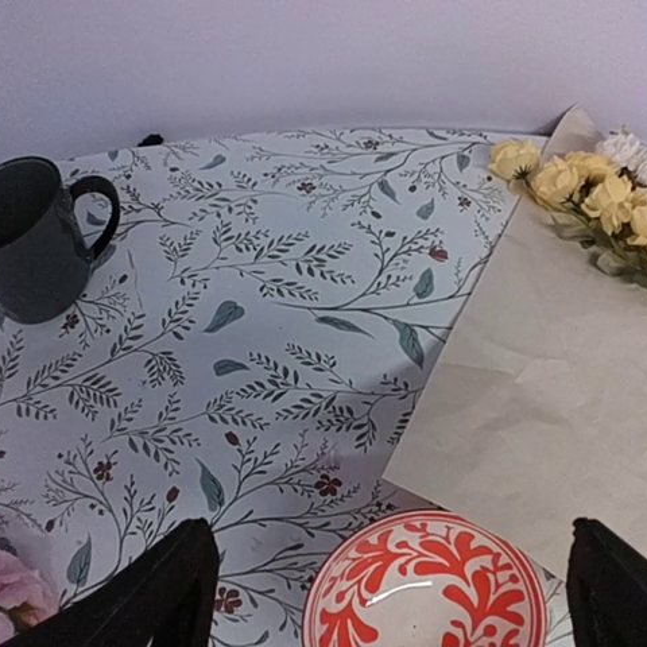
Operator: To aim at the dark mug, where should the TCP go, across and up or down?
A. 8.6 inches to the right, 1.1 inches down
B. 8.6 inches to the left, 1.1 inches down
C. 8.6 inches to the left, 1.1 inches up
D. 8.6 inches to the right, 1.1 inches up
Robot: C
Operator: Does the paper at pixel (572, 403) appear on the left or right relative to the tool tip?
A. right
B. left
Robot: A
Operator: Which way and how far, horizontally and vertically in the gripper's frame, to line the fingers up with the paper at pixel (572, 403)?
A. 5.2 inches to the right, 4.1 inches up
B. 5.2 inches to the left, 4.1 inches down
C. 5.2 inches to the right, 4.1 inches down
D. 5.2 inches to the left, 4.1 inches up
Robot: C
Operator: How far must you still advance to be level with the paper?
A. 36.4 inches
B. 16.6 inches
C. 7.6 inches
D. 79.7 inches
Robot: C
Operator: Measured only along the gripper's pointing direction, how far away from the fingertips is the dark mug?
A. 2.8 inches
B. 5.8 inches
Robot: B
